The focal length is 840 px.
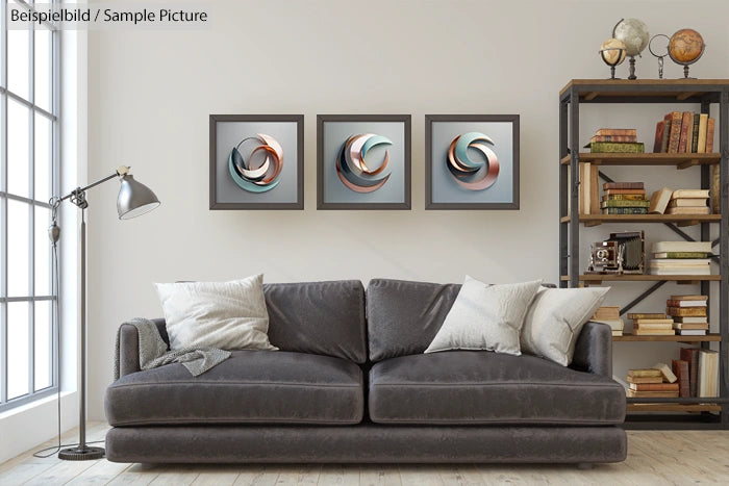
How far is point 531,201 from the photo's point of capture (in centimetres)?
513

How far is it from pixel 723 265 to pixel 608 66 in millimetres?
1357

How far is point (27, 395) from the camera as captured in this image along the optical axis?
14.5 ft

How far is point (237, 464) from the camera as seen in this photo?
3.82m

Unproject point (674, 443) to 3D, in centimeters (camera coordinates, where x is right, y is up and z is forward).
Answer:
(160, -104, 431)

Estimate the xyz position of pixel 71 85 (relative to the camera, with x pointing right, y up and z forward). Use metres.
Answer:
(-1.73, 0.93, 4.95)

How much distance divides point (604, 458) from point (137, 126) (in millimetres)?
3304

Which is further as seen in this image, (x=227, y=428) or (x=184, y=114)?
(x=184, y=114)

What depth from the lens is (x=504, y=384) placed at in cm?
364

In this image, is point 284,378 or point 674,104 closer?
point 284,378

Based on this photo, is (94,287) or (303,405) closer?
(303,405)

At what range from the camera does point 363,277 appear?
16.7 ft

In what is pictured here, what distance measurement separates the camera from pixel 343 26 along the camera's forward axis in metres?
5.15

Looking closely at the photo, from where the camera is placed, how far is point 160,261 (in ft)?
16.8

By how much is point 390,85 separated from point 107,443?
270 centimetres

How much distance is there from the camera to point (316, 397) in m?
3.62

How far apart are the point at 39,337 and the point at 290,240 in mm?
1522

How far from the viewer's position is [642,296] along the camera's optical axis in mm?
5105

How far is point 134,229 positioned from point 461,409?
8.20 ft

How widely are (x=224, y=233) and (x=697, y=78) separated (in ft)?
9.91

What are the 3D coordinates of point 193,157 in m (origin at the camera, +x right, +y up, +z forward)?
(-1.05, 0.52, 5.13)
